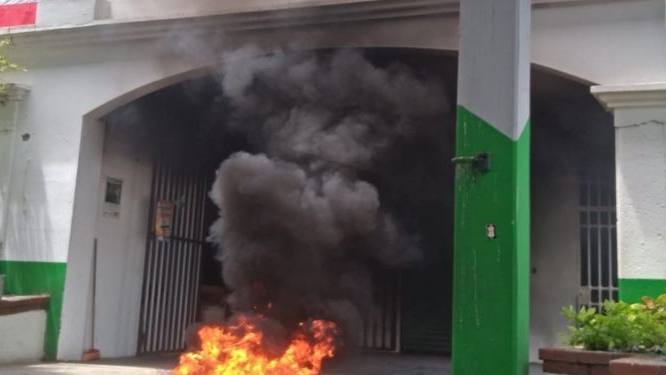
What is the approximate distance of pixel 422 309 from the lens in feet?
34.8

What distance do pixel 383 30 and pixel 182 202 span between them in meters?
4.60

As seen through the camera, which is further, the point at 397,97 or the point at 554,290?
the point at 554,290

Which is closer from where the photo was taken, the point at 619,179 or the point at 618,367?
the point at 618,367

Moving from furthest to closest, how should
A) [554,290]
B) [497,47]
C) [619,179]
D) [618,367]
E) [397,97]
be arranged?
[554,290] > [397,97] > [619,179] > [497,47] > [618,367]

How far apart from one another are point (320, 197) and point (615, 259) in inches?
189

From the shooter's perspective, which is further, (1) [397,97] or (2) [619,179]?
(1) [397,97]

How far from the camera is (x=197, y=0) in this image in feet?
28.4

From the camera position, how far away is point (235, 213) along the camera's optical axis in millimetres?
6624

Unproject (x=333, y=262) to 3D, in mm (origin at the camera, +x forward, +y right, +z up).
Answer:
(7210, 6, -774)

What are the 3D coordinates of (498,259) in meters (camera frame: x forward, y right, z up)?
(4.81, 1.15, -0.50)

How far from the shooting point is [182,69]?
836cm

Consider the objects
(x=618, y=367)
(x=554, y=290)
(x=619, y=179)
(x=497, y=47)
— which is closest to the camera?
(x=618, y=367)

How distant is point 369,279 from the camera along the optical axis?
885 cm

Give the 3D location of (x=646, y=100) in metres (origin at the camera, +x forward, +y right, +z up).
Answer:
(6.37, 2.87, 0.80)

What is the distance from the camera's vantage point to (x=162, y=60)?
8.52m

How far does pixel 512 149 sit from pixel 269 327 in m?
2.56

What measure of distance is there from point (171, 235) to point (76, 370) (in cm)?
298

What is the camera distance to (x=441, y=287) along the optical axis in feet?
34.6

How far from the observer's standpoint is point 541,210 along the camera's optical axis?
9.75 m

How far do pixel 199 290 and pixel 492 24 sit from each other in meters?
7.46

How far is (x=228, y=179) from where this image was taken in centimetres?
664

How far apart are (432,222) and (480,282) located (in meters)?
5.01
